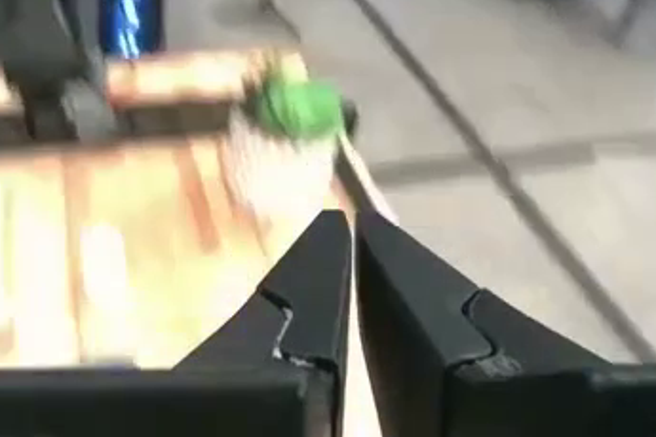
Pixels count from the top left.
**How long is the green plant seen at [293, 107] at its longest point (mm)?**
Looks like 111 millimetres.

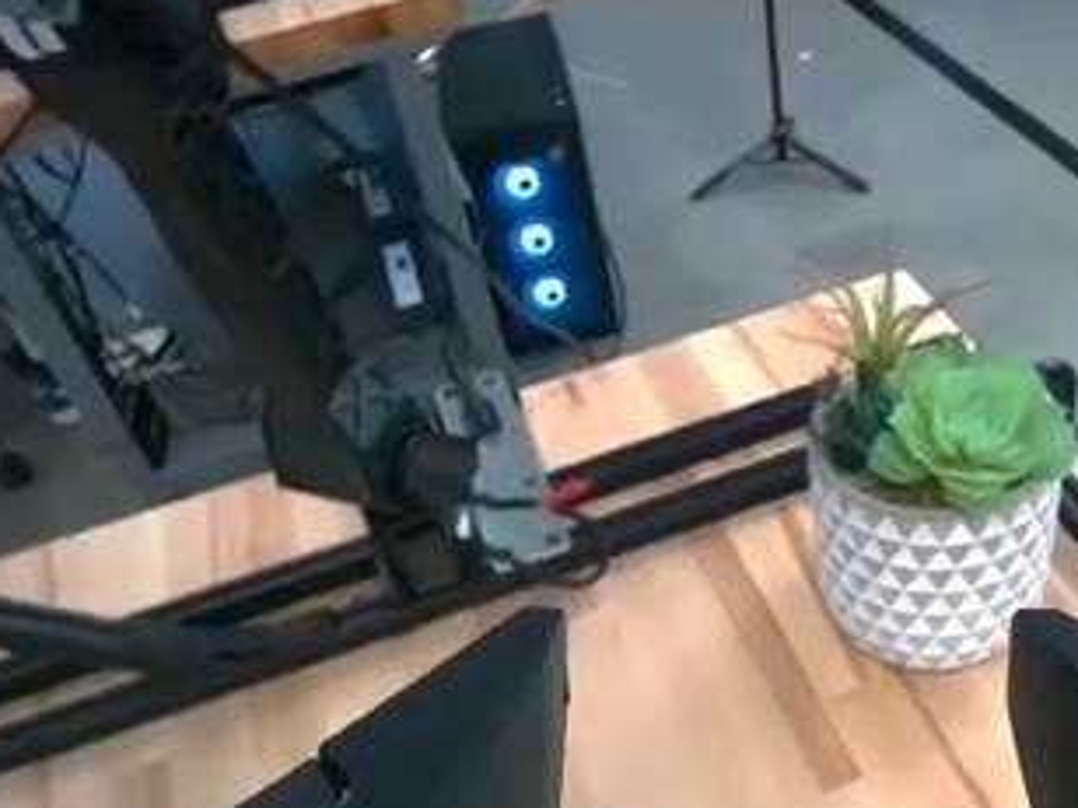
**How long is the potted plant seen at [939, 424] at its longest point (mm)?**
Looks like 181 millimetres.

